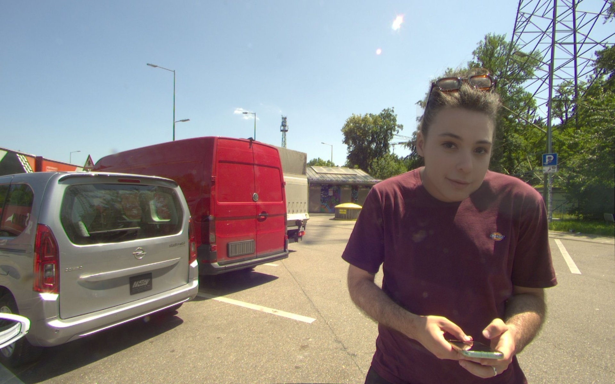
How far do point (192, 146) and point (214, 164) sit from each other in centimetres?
63

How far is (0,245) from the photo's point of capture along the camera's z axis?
2.91m

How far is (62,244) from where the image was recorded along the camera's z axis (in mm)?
2754

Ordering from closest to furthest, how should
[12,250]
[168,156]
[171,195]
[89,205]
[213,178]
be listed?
[12,250] < [89,205] < [171,195] < [213,178] < [168,156]

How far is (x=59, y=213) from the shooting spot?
2.79m

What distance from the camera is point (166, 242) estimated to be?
358 centimetres

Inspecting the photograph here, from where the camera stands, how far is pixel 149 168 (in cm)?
602

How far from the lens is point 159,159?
582 centimetres

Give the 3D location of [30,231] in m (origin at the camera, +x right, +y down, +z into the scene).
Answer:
(-2.42, 0.28, 2.74)

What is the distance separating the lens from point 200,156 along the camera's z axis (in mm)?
5107

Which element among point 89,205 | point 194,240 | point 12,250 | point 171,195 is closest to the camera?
point 12,250

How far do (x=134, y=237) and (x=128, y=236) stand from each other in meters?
0.07

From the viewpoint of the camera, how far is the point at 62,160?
21.2 metres

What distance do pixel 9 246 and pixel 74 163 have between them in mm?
24675

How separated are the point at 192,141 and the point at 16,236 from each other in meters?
2.85

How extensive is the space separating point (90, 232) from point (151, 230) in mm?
578

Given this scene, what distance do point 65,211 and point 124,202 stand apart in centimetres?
55

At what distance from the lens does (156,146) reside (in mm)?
5975

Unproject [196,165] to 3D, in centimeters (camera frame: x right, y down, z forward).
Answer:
(-182, -51, 515)

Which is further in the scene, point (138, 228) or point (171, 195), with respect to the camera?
point (171, 195)

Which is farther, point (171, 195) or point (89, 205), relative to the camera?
point (171, 195)

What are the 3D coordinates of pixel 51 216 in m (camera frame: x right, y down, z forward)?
(-2.25, 0.16, 2.76)

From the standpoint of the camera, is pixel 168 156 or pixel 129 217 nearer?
pixel 129 217
